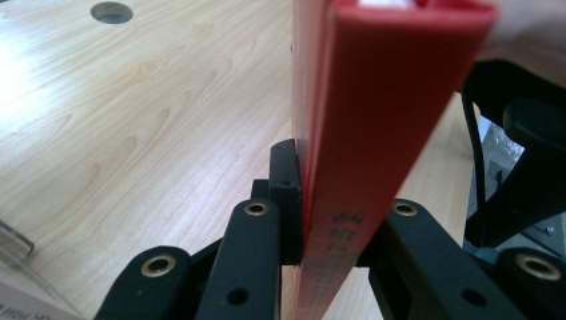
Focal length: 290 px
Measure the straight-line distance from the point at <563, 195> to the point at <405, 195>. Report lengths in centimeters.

17.2

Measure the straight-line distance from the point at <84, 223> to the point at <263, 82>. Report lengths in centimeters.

25.2

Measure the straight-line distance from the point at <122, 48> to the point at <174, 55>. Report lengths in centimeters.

6.0

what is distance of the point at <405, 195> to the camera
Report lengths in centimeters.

33.4

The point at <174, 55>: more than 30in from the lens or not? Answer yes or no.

No

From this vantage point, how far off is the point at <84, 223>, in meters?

0.236

